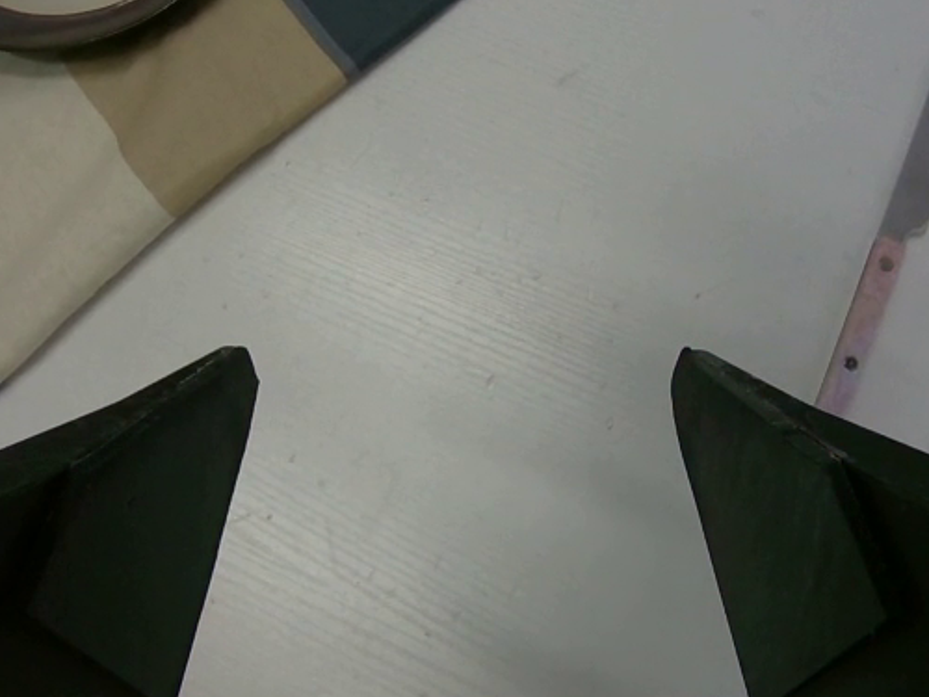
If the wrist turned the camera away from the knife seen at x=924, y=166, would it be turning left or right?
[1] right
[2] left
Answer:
2
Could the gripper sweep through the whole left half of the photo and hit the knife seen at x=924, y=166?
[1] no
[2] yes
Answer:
1
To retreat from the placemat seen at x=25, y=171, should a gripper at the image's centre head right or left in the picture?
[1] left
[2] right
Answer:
2
